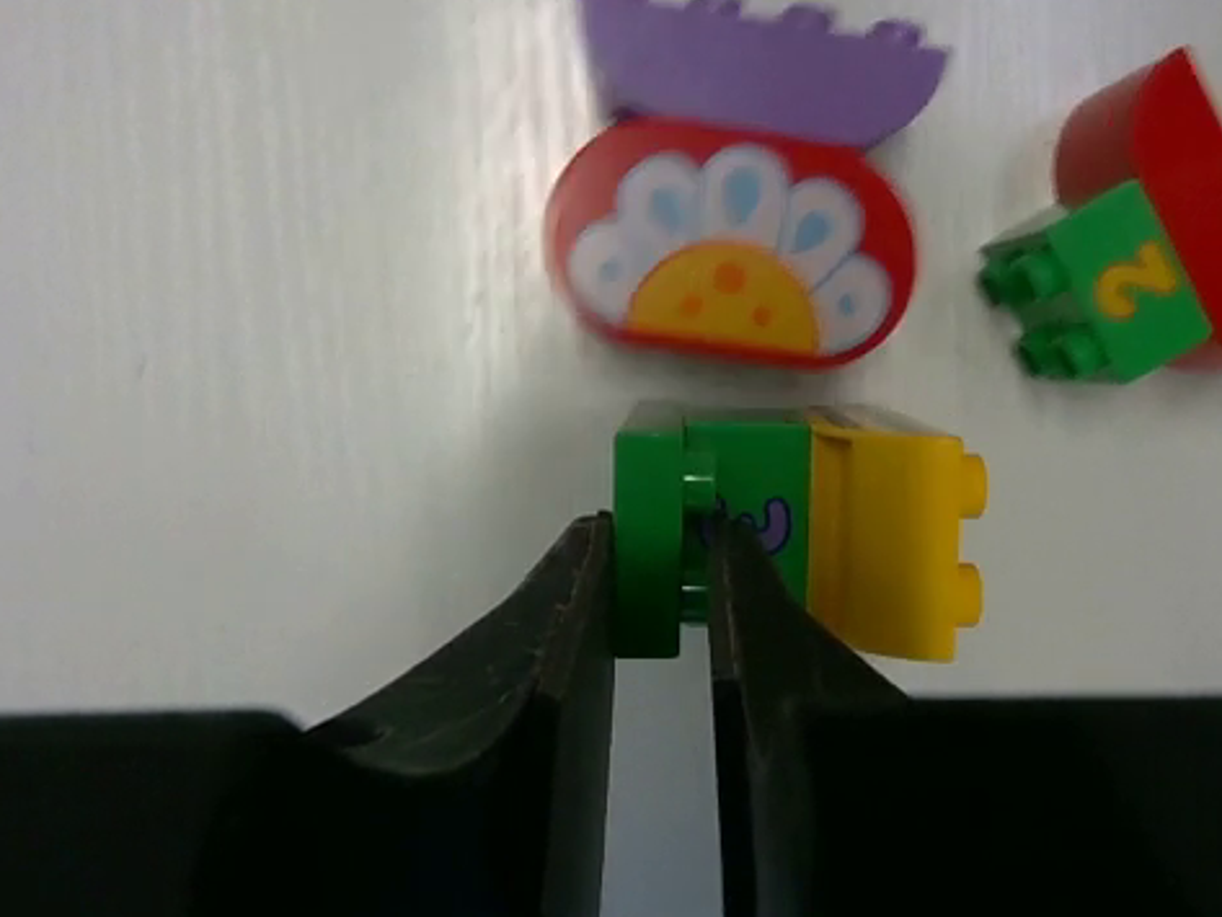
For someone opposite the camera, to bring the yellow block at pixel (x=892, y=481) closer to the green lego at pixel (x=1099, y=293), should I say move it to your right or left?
left
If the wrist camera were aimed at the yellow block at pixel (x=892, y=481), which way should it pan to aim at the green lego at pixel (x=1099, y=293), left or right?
right
